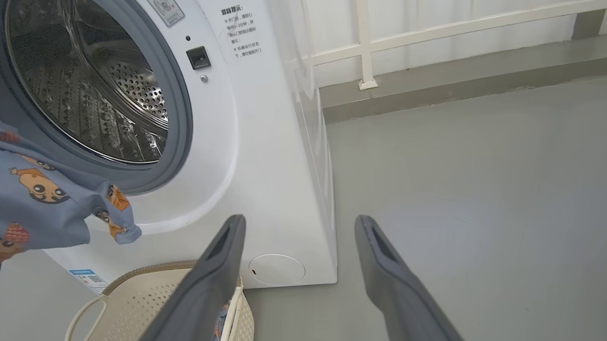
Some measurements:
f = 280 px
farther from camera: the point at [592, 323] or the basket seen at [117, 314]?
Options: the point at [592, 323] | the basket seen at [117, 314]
the basket seen at [117, 314]
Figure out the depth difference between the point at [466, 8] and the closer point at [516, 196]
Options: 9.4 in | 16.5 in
16.5 in
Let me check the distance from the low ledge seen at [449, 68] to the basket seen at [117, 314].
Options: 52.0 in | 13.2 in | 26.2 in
52.0 in
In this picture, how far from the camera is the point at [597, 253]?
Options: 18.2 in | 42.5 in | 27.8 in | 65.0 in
18.2 in
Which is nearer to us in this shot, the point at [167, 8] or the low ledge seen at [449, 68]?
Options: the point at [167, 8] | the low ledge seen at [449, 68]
the point at [167, 8]
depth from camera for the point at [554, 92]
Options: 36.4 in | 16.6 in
36.4 in
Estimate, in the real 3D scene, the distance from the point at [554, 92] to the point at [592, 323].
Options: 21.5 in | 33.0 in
33.0 in
